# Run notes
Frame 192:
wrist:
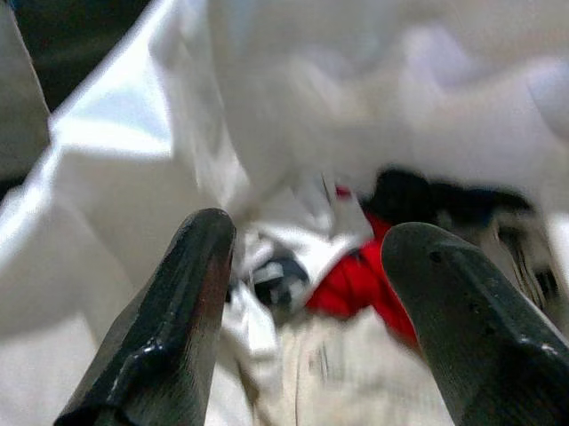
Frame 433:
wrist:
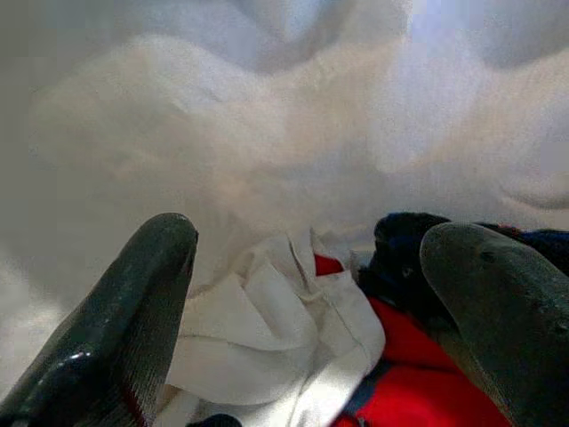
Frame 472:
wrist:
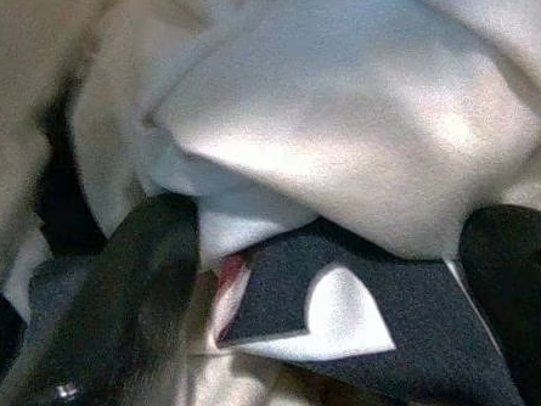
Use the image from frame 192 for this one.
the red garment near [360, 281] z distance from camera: 37 cm.
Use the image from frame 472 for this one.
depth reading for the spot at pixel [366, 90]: 8 cm.
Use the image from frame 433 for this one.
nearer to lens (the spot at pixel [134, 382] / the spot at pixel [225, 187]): The spot at pixel [134, 382].
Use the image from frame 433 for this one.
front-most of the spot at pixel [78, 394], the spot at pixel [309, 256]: The spot at pixel [78, 394].
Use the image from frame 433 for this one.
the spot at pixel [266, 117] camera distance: 23 cm.
